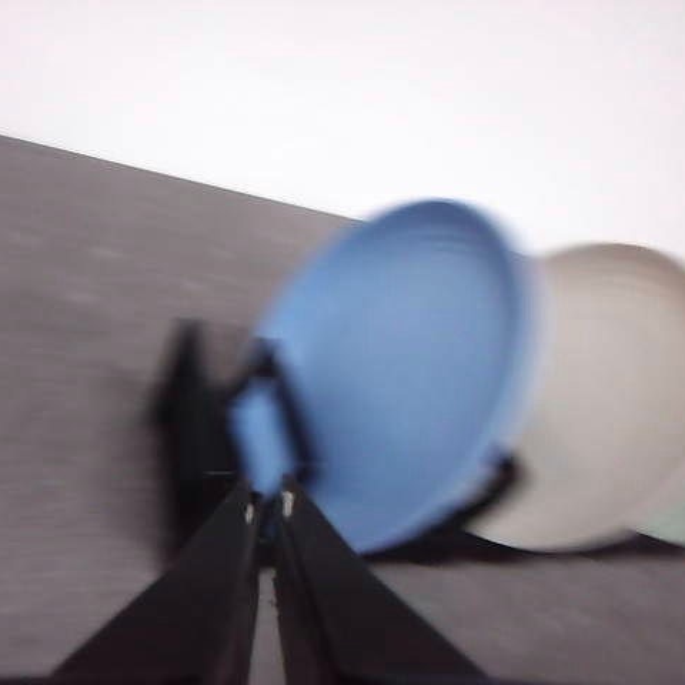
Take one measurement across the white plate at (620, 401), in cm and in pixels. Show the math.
Real size ≈ 18.5 cm
Edges: (574, 545), (649, 250)
Apparent size = √((649 - 574)² + (545 - 250)²) = 304 px
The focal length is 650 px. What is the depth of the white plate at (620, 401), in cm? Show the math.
Distance = focal length · real size / apparent size = 650 · 18.5 / 304 = 39.6 cm
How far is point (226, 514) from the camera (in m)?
0.106
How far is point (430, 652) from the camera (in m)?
0.071
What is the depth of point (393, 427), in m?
0.353
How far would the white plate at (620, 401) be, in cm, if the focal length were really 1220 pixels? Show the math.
Distance = focal length · real size / apparent size = 1220 · 18.5 / 304 = 74.2 cm
